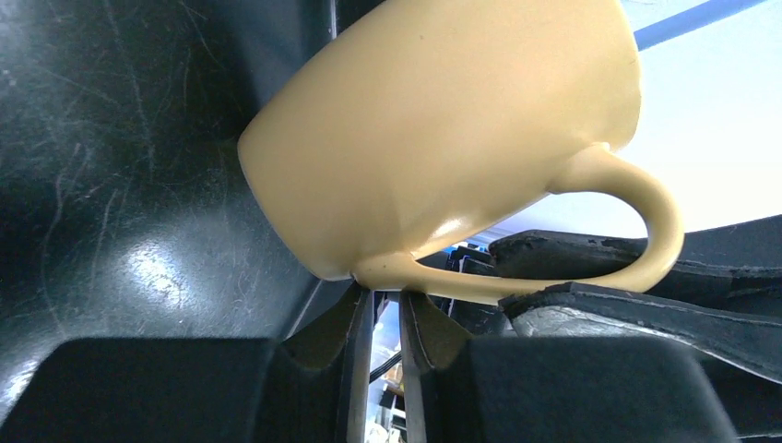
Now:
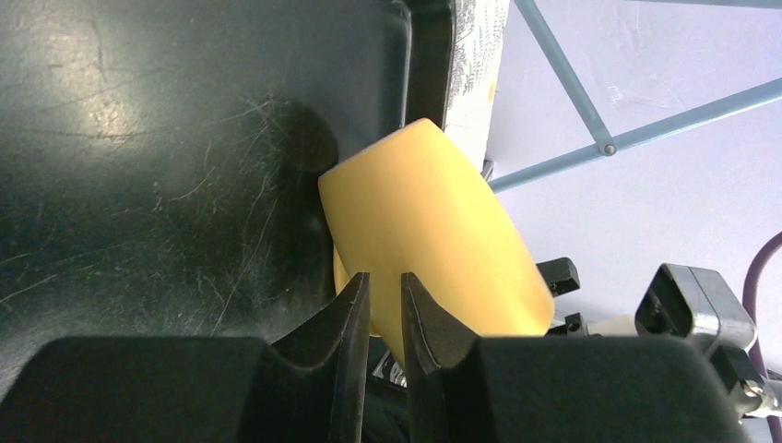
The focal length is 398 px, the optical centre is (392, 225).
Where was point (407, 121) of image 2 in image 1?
[340, 24]
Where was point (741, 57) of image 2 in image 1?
out of view
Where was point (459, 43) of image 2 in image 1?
out of view
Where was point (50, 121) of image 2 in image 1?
out of view
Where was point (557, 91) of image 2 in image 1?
out of view
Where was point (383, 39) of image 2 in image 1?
out of view
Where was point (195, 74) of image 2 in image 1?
out of view
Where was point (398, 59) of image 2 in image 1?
out of view
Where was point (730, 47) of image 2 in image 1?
out of view
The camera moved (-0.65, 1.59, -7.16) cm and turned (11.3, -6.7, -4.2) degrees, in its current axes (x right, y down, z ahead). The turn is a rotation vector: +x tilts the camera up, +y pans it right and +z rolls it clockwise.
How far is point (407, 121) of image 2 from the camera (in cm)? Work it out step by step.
Same point in image 1: (340, 24)
Lens distortion: small
Without the rotation = (340, 24) rotated by (-11.3, 6.7, 4.2) degrees = (400, 114)
Parallax in x = 400 - 407 = -7 px, too small to triangulate
Depth ≈ 26.4 cm
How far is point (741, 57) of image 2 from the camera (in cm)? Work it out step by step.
Same point in image 1: out of view, so can't triangulate
Depth ≈ 45.4 cm
